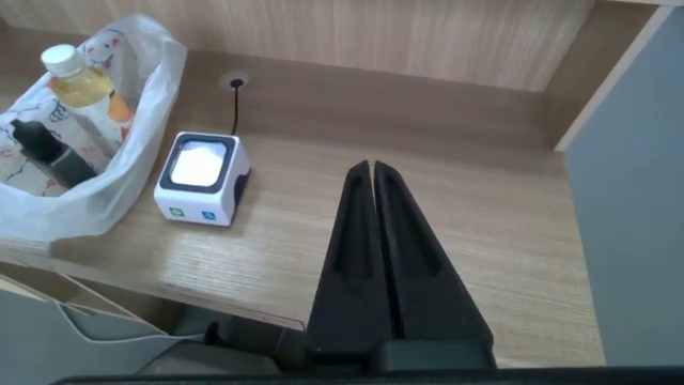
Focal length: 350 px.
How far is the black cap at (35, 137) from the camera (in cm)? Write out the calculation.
Actual size ≈ 3.5 cm
Edges: (24, 150), (45, 128)
Size in pixels = sqrt((45 - 24)^2 + (150 - 128)^2) = 30 px
Distance = focal length * actual size / size in pixels = 350 * 3.5 / 30 = 40.8 cm
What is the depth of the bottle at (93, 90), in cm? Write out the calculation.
Actual size ≈ 6.4 cm
Edges: (69, 111), (109, 78)
Size in pixels = sqrt((109 - 69)^2 + (111 - 78)^2) = 52 px
Distance = focal length * actual size / size in pixels = 350 * 6.4 / 52 = 43.1 cm
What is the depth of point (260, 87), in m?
0.626
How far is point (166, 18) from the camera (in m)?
0.642
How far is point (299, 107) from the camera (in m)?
0.601
